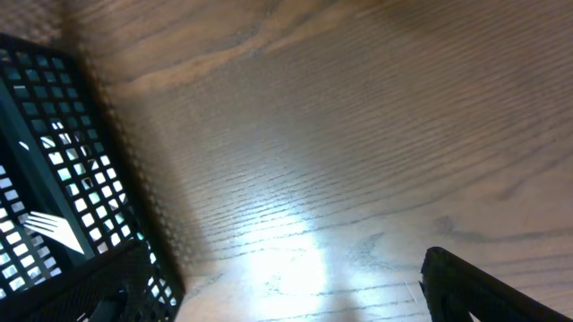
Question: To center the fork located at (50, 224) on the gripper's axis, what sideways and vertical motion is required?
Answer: 22.3 cm to the left, 10.0 cm down

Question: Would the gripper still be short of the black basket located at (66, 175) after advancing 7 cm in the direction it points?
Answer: yes

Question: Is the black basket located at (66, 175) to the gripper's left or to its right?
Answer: left

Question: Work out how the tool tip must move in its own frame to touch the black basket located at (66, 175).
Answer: 15.5 cm to the left, 2.4 cm down, 10.8 cm forward

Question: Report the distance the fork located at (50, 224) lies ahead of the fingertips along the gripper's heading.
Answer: 15.0 cm

